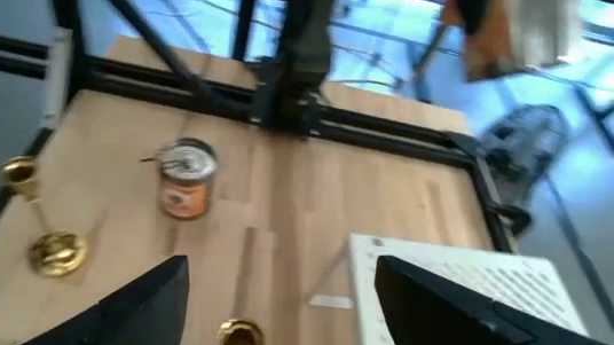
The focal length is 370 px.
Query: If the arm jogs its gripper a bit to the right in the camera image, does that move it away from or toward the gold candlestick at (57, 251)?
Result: away from
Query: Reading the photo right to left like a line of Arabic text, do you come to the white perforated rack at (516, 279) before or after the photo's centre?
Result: before
